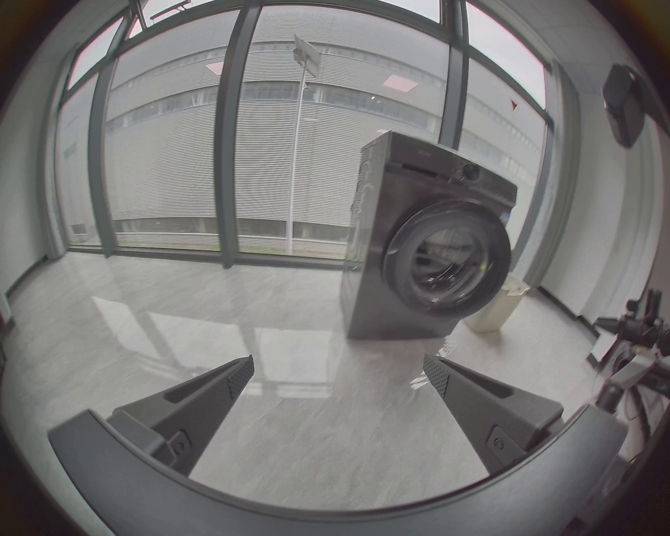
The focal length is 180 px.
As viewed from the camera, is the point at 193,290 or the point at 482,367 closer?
the point at 482,367

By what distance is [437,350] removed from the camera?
78.8 centimetres

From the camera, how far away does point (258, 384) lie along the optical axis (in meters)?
0.563

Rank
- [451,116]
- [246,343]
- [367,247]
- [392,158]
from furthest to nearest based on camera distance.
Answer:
[451,116], [246,343], [367,247], [392,158]

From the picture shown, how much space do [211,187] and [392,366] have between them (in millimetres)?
1520

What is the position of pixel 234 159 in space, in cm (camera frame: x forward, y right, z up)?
(99.7, -65.5, 71.3)

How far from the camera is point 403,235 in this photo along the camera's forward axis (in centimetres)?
53.2

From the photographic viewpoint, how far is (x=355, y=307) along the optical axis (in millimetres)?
695

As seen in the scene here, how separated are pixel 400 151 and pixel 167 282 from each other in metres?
1.458

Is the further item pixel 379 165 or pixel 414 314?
pixel 414 314

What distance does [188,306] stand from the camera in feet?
2.679

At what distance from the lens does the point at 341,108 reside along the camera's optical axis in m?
0.903

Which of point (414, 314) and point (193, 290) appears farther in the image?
point (193, 290)

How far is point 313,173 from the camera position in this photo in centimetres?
110.1

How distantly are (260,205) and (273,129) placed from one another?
1.671 ft

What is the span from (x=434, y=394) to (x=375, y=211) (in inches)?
29.19

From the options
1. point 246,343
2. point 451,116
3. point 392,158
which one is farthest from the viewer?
point 451,116

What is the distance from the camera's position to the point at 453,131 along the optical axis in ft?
2.911

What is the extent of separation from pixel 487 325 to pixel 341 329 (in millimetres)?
915

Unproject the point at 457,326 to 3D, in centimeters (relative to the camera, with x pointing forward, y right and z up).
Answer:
(95.2, 76.1, -36.7)

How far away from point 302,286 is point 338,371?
60.8 cm

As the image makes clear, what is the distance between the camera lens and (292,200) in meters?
1.178

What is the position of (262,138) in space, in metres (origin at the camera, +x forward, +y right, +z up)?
(0.956, -0.455, 0.824)
